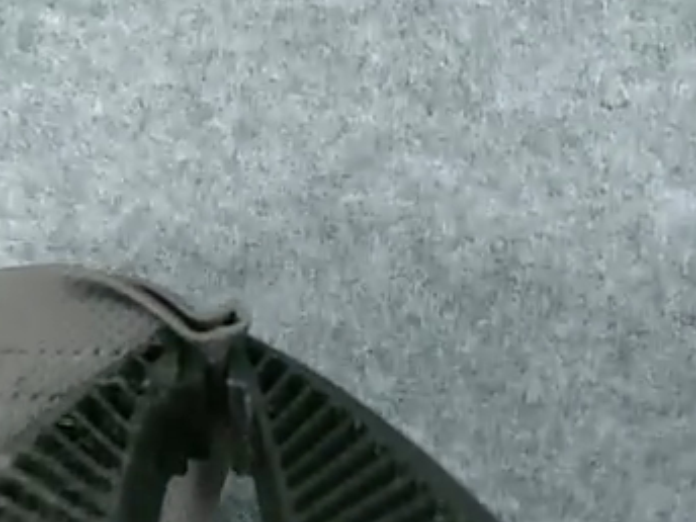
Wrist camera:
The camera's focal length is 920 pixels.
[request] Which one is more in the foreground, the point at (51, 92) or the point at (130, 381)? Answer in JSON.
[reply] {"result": "point at (130, 381)"}
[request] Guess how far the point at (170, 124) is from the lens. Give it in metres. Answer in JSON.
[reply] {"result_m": 0.195}
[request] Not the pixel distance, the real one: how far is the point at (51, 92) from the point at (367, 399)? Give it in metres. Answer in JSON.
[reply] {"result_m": 0.096}
